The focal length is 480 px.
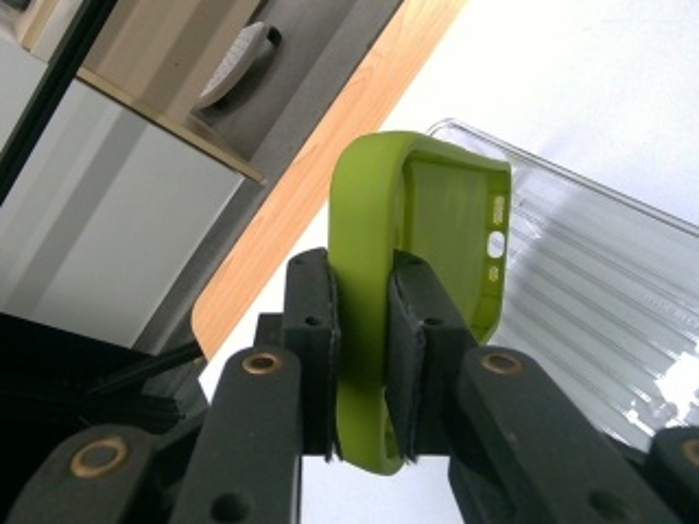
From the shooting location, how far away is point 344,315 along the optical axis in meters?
0.099

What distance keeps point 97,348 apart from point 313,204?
1.061m

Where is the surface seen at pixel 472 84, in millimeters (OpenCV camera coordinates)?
(80, -117, 320)

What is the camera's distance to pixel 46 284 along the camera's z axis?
1.272 metres

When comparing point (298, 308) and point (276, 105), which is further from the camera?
point (276, 105)

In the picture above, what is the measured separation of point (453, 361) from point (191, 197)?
1425 mm

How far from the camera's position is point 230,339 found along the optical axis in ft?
1.256

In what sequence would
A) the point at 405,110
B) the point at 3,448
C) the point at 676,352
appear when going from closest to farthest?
the point at 676,352, the point at 405,110, the point at 3,448

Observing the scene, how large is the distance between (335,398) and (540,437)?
3.5 centimetres

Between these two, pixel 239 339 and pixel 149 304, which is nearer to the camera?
pixel 239 339

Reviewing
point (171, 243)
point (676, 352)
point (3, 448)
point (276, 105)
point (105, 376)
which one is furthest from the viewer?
point (276, 105)

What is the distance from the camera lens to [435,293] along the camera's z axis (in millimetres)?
90

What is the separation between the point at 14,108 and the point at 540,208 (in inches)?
47.45

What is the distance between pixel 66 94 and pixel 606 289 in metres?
1.234

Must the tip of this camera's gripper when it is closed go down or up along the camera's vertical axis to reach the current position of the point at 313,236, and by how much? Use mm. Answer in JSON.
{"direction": "up", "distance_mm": 27}

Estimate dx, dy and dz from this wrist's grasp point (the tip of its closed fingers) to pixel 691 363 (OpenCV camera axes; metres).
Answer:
(0.138, 0.034, 0.089)

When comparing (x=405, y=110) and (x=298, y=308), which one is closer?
(x=298, y=308)

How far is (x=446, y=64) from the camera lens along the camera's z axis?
34.0cm

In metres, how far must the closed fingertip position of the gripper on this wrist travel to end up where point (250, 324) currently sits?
0.275

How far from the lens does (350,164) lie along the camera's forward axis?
99 millimetres

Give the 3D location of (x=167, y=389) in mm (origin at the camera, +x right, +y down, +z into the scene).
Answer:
(-595, 416, 1493)

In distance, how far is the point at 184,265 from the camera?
1.509 meters

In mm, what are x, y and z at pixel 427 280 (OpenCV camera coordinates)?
(15, 4, 95)

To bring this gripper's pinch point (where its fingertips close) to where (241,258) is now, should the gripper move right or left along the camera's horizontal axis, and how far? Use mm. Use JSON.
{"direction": "left", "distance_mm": 103}

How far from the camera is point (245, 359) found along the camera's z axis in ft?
0.236

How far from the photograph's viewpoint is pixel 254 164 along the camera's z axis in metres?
1.603

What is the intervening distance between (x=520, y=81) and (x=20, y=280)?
1.380 m
